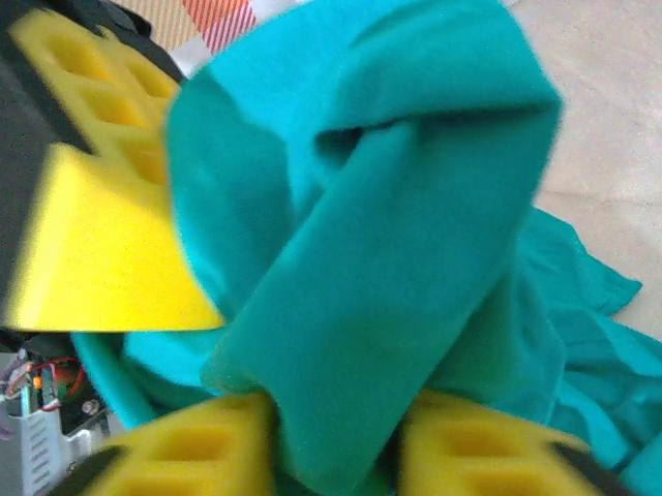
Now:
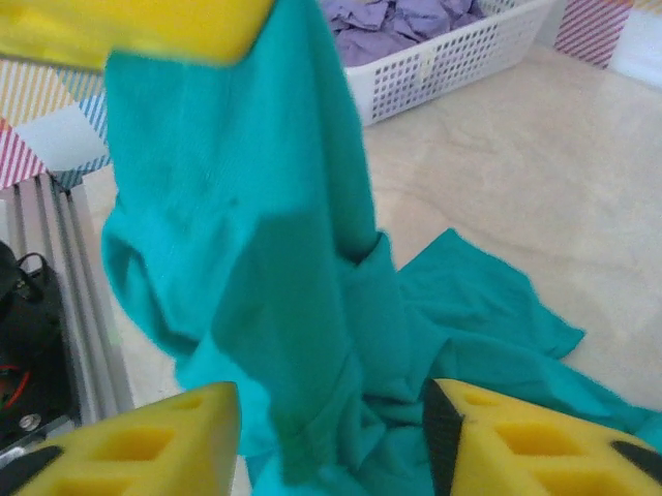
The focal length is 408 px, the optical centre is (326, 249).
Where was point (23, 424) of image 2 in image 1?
[85, 409]
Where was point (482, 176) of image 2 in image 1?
hidden
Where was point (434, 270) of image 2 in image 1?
hidden
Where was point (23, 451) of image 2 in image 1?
[89, 435]
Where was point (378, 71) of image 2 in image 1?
hidden
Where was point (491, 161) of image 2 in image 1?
hidden
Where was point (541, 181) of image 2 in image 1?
[586, 114]
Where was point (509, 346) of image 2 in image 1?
[551, 307]
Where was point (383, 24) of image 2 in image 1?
out of view
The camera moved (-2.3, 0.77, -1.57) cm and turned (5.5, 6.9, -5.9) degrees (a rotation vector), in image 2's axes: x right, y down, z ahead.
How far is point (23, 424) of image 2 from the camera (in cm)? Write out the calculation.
In image 1: (85, 409)
Lens distortion: small
Without the rotation = (85, 409) rotated by (-5.5, -6.9, 5.9) degrees = (-20, 441)
Disparity in x = -20 - 23 = -43 px
Pixels from centre = -20 - 326 = -346 px
Depth = (focal length · move right - pixels from centre · move ahead) / disparity = (408 · (-2.3) - (-346) · (-1.57)) / (-43) = (-938.4 - 543.22) / (-43) = -1481.62 / (-43) = 34.5 cm
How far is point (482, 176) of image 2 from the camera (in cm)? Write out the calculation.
In image 1: hidden, so can't triangulate
Depth ≈ 46.2 cm
